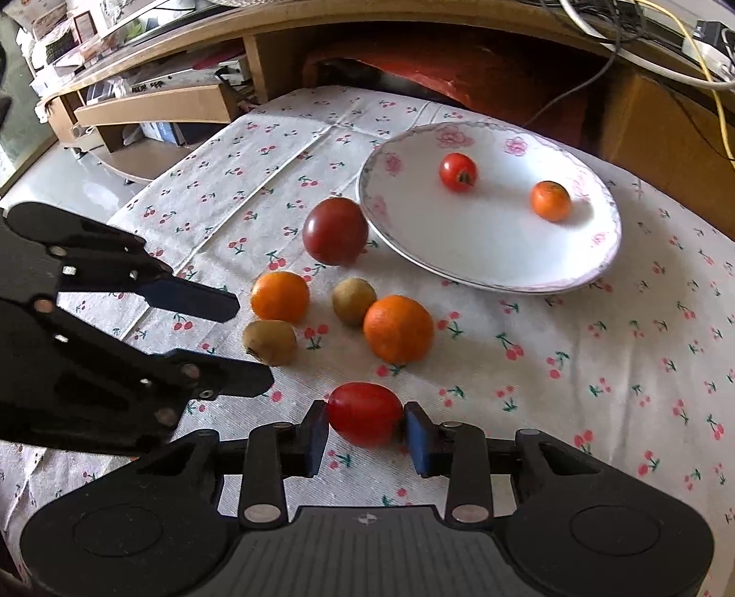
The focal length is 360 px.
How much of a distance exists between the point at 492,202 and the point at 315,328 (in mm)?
156

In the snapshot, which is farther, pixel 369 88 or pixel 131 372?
pixel 369 88

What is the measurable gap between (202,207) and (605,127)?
0.452 m

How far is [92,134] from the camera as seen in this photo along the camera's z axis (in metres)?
0.759

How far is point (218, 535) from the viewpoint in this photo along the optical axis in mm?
43

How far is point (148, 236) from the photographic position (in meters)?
0.262

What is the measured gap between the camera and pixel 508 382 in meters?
0.172

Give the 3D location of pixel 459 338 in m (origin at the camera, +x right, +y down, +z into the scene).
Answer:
(0.051, 0.022, 0.191)

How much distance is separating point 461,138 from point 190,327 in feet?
0.836

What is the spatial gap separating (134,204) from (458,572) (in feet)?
1.251

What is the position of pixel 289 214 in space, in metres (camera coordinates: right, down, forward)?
(-0.060, -0.064, 0.262)

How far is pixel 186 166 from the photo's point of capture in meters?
0.321

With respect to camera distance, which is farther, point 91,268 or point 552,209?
point 552,209

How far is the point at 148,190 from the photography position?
304mm

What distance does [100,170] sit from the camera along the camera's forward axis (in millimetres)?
1078

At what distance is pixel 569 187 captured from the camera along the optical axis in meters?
0.236

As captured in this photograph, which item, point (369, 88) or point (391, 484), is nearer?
point (391, 484)
